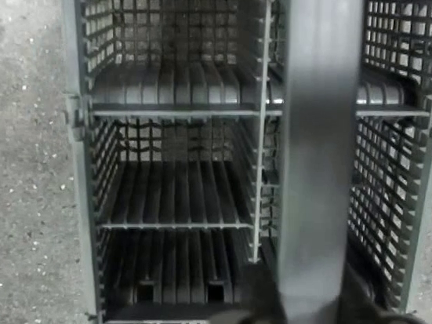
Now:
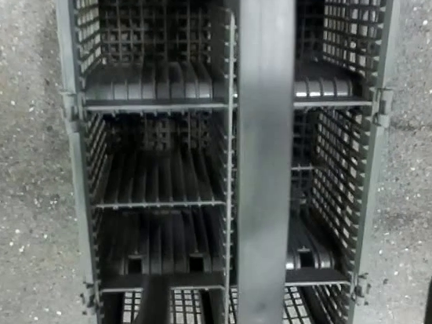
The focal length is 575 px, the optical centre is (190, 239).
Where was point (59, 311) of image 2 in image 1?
out of view
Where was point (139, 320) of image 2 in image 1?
on the gripper
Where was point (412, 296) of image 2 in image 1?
out of view
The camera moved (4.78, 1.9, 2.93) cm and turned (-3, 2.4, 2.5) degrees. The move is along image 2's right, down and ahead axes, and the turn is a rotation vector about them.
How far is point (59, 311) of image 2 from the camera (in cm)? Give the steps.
Same point in image 1: out of view, so can't triangulate
Estimated depth ≈ 43.8 cm
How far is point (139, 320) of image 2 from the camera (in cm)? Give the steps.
Same point in image 1: it moves with the camera, so can't triangulate
Estimated depth ≈ 13.4 cm
